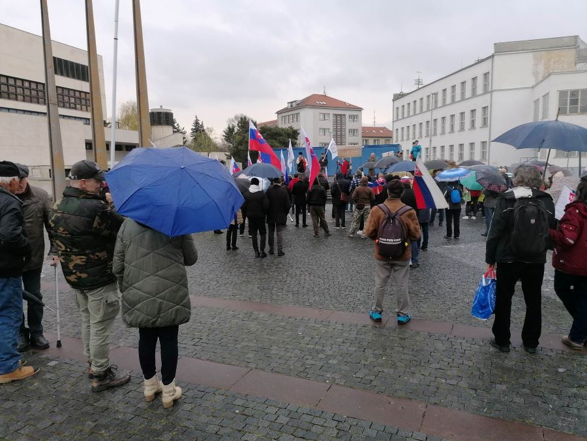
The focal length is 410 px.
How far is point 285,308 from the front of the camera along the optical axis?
5.91 metres

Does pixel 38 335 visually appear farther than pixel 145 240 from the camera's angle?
Yes

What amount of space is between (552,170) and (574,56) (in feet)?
109

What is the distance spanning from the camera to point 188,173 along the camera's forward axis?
9.52 feet

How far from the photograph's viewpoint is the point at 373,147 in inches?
1113

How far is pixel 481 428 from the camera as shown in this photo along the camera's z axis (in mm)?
3107

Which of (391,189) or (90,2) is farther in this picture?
(90,2)

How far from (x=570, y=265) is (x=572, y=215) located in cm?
51

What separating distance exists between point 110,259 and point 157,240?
836 millimetres

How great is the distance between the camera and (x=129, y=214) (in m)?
2.83

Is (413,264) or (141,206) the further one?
(413,264)

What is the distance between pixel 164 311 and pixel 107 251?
94cm

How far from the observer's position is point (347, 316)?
215 inches

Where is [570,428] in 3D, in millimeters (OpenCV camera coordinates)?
(2094, 1573, 3070)

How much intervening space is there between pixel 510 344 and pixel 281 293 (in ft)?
11.1

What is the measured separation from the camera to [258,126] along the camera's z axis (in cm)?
7762

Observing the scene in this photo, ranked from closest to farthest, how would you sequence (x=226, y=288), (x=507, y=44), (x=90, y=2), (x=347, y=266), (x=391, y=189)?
(x=391, y=189)
(x=226, y=288)
(x=347, y=266)
(x=90, y=2)
(x=507, y=44)

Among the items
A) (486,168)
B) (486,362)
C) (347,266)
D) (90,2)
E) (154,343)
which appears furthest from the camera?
(90,2)

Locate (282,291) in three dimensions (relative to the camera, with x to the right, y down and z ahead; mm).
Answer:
(-191, 1179, 6793)

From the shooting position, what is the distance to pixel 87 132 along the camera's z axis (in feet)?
132

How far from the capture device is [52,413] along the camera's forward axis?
11.2 ft

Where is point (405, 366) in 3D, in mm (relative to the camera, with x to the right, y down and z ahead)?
(1128, 1467, 4094)

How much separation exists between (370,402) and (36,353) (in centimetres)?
373
